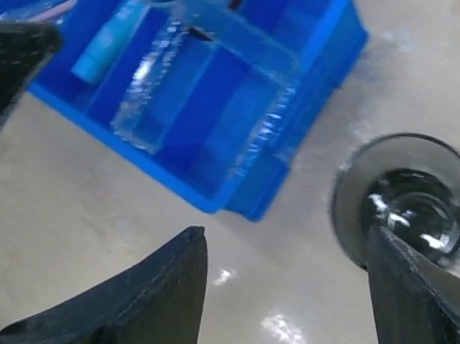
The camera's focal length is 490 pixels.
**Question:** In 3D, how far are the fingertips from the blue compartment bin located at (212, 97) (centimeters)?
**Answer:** 29.0

